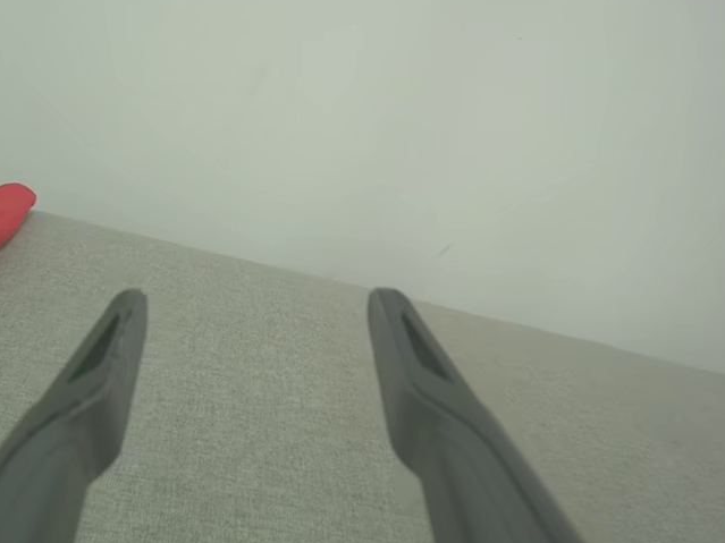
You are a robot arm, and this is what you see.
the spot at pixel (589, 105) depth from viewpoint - 65.6 cm
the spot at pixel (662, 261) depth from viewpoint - 75.9 cm
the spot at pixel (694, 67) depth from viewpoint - 66.1 cm
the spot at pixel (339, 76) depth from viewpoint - 58.9 cm
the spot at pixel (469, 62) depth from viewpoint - 61.0 cm
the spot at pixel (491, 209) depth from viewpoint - 68.6 cm
